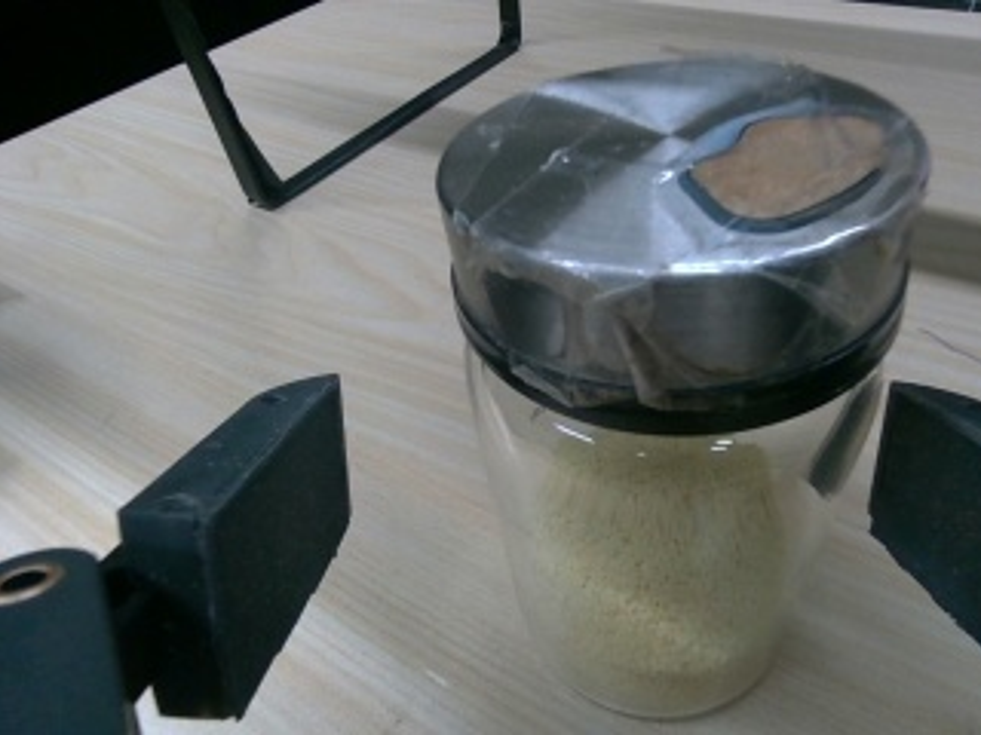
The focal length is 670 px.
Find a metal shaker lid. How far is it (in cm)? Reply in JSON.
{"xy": [682, 197], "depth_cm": 6.5}
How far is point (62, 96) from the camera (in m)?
0.721
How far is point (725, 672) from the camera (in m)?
0.117
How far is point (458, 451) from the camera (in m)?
0.183
